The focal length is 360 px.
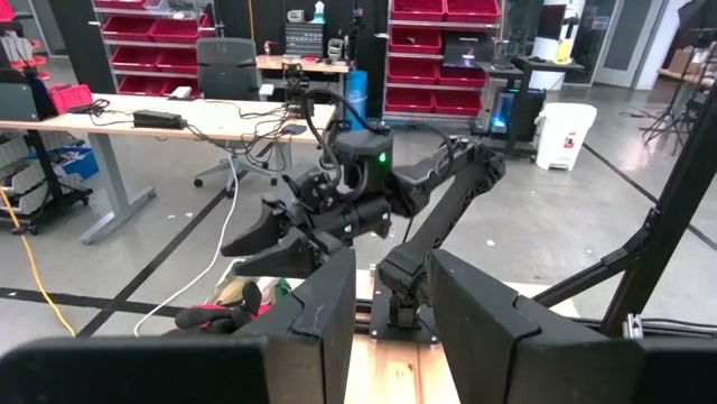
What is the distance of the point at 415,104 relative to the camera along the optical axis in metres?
4.412

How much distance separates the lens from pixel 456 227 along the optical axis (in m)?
2.638

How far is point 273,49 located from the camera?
14.659 ft

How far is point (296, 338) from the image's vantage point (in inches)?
2.26

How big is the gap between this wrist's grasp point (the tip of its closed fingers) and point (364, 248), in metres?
2.295

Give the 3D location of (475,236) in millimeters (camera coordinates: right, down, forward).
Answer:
(803, 218, 2549)

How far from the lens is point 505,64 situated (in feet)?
11.735

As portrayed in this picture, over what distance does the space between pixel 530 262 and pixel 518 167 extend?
1598 millimetres

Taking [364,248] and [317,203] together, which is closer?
[317,203]

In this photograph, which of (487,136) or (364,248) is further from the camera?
(487,136)

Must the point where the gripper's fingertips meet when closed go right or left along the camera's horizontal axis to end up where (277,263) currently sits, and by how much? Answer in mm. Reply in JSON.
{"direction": "left", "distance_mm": 101}

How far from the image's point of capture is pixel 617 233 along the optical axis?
2.618 meters

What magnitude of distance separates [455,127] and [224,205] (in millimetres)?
2954

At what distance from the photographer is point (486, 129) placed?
4.196 m

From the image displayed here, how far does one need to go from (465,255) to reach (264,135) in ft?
4.720

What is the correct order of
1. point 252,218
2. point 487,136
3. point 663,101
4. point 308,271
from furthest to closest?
point 663,101, point 487,136, point 252,218, point 308,271

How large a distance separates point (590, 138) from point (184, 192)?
4.596m

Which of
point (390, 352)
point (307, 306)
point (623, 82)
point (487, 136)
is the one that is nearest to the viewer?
point (307, 306)

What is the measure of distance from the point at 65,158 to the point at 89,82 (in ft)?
7.787

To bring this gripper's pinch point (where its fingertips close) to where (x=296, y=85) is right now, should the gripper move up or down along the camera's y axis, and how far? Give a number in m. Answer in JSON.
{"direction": "up", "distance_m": 0.756}

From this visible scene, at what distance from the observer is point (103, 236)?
2.376 meters

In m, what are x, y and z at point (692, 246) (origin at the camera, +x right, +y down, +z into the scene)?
(2.323, 0.288, 2.514)

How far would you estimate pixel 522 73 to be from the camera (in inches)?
135.42

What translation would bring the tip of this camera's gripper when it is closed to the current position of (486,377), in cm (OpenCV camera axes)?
(1.4, 1.4, -4.0)

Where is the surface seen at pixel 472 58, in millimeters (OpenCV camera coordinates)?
(1186, -1564, 3864)

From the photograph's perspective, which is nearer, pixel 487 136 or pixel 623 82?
pixel 487 136

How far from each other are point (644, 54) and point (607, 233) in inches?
159.10
